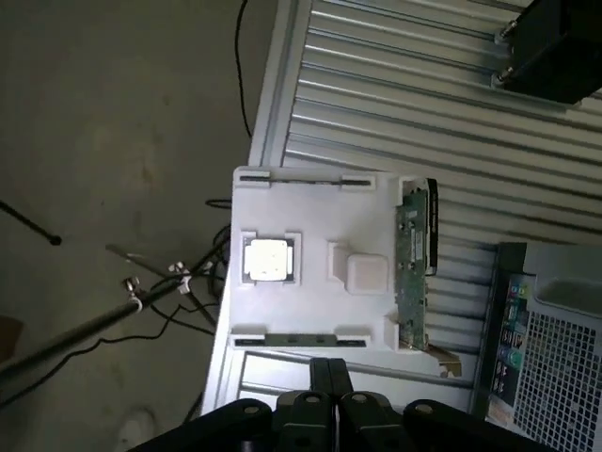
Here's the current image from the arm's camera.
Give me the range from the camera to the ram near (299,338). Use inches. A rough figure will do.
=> 15 inches
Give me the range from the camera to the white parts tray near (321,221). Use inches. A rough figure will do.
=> 16 inches
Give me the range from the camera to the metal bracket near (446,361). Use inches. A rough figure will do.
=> 11 inches
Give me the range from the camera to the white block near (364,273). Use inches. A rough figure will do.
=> 10 inches
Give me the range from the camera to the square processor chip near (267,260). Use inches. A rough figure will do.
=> 15 inches
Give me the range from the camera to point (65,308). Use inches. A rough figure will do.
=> 48 inches
